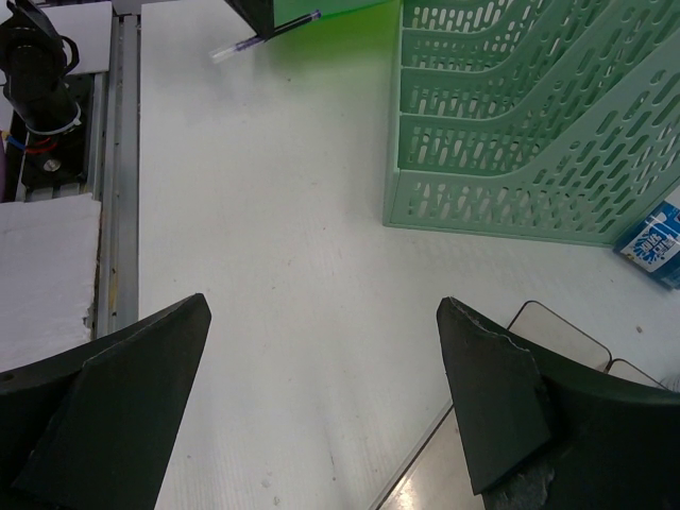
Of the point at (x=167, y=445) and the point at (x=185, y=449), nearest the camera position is the point at (x=167, y=445).
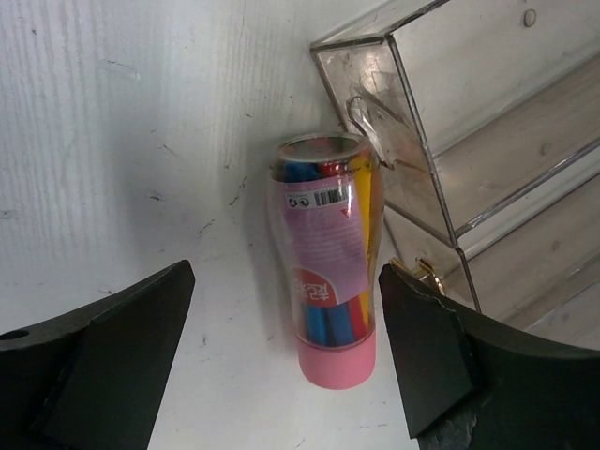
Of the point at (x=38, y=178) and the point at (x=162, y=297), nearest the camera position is the point at (x=162, y=297).
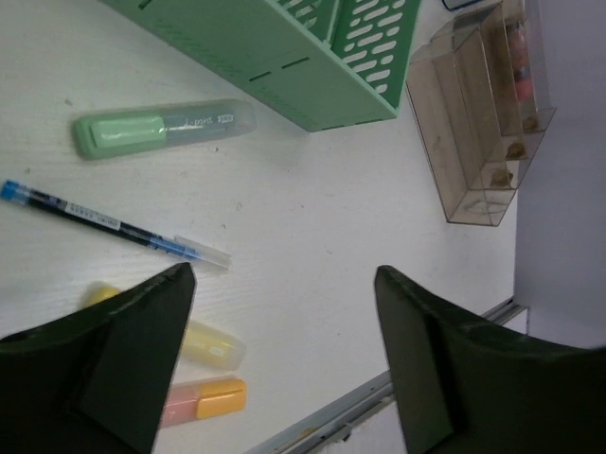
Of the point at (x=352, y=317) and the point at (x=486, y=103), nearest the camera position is the point at (x=352, y=317).
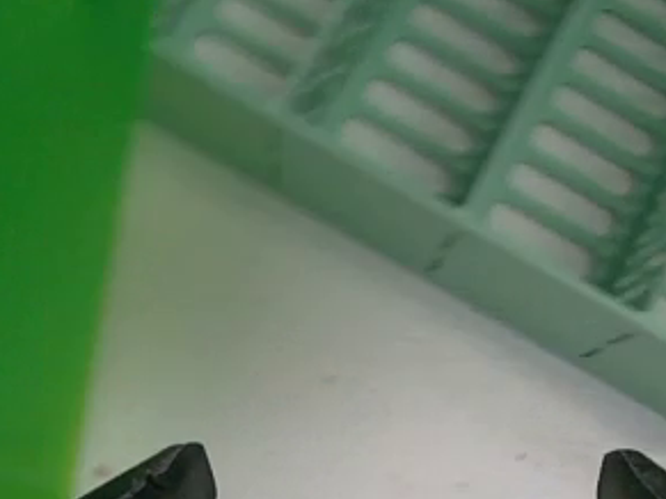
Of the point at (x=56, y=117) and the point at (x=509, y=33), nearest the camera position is the point at (x=56, y=117).
